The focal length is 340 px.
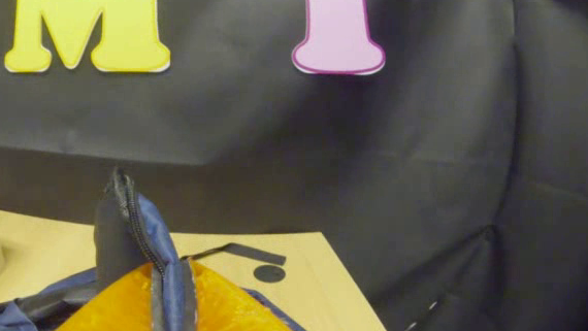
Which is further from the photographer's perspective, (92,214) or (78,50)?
(92,214)

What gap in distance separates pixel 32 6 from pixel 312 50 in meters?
0.540

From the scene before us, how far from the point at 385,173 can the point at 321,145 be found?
0.150 metres

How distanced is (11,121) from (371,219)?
2.502 ft

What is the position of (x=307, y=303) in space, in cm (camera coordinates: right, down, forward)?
(3.9, 24.1, 49.6)

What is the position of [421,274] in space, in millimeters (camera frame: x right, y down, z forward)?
(329, 287, 735)

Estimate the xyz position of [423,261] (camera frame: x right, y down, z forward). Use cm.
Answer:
(32.0, 24.4, 72.0)

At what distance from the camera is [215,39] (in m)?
0.517

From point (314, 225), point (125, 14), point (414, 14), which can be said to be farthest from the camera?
point (314, 225)

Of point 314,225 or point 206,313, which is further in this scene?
point 314,225

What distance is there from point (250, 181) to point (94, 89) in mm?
343

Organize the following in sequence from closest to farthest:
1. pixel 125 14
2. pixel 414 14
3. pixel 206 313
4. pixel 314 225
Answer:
pixel 206 313, pixel 125 14, pixel 414 14, pixel 314 225

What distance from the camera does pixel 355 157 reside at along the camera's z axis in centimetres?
63.1

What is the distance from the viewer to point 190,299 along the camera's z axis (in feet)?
0.348

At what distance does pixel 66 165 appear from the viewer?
52.8 centimetres

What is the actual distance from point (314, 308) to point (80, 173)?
1.629ft

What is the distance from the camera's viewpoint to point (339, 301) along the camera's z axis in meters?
0.508

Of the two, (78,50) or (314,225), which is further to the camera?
(314,225)

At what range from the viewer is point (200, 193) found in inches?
23.80

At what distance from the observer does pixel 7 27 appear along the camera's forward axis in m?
0.435

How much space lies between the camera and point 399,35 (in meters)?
0.550

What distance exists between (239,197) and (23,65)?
0.520m

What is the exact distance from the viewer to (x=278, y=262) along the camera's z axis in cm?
60.3
